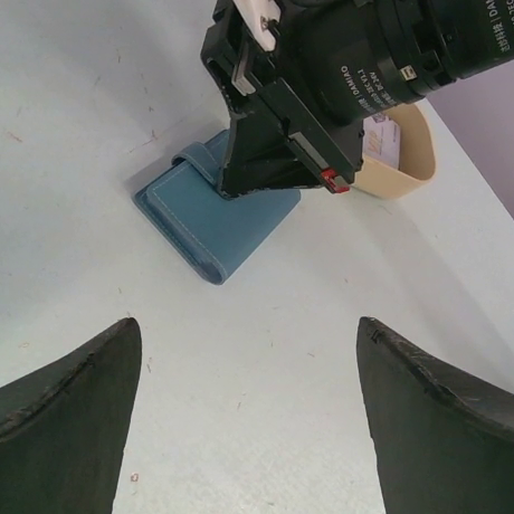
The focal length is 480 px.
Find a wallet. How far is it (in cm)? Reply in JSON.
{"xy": [216, 228], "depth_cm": 30.6}
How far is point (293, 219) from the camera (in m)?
0.371
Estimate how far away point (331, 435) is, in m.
0.322
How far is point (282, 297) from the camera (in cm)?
33.9
